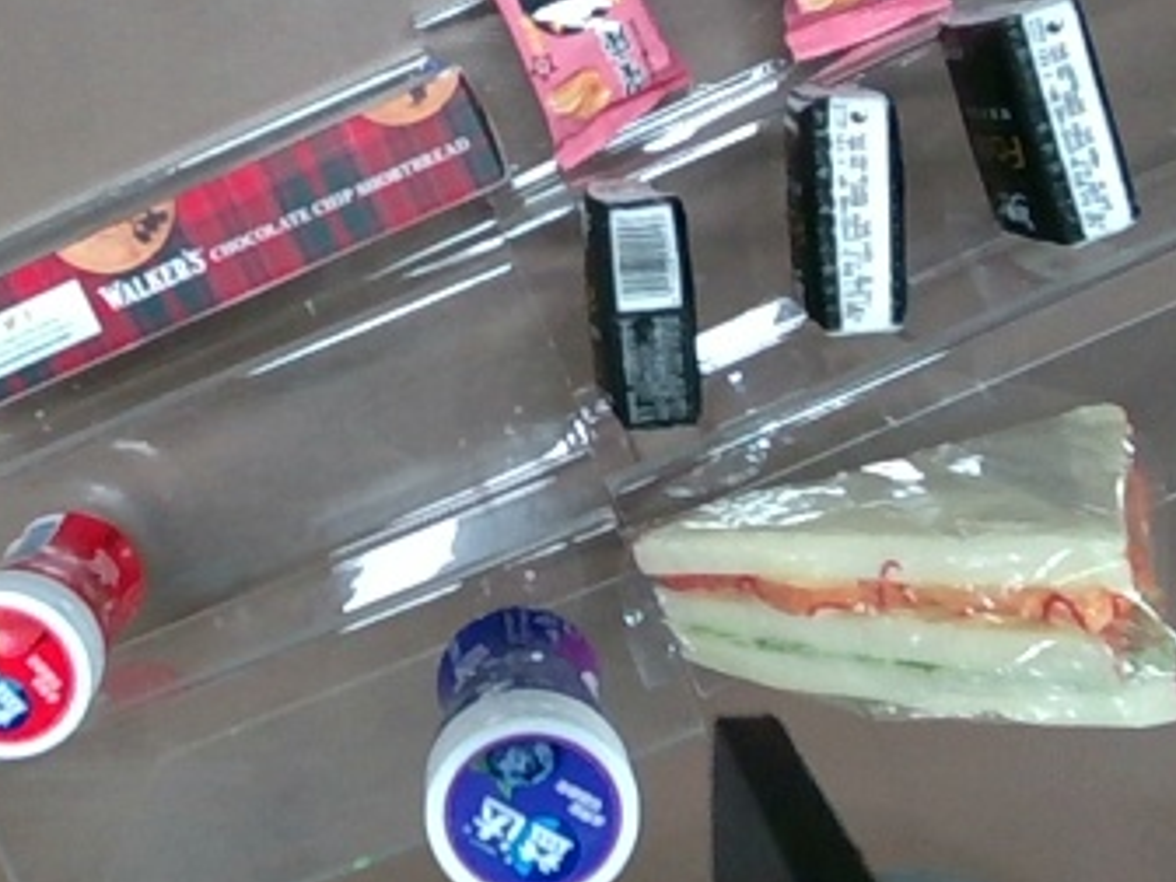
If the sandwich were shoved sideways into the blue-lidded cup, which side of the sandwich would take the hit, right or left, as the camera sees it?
left

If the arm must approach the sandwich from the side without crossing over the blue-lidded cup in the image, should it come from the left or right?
right

